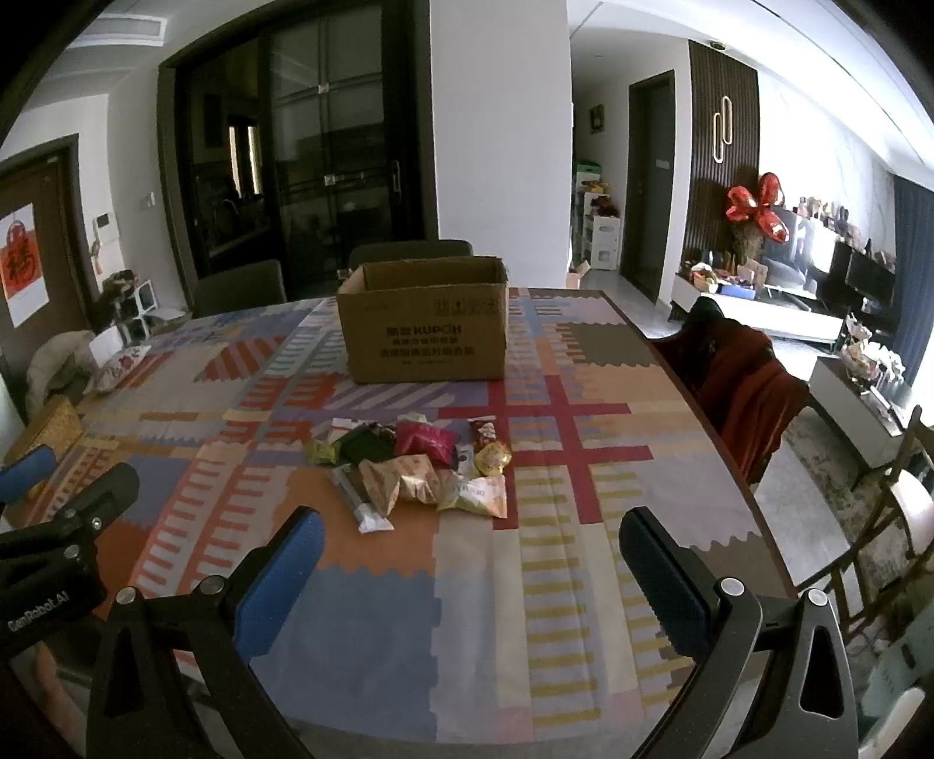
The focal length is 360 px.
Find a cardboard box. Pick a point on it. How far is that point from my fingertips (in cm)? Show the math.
Where the fingertips would meet: pixel (475, 501), depth ≈ 12.9 cm
Cardboard box: pixel (429, 320), depth ≈ 47.3 cm
Ahead = object depth − fingertip depth = 47.3 − 12.9 = 34.4 cm
Right of the fingertips ≈ -5.8 cm
Down from the fingertips ≈ -14.6 cm
Distance = √(ahead² + right² + down²) = √(34.4² + (-5.8)² + (-14.6)²) = 37.8 cm
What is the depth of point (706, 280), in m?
1.937
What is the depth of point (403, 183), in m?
1.430
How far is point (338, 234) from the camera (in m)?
1.600
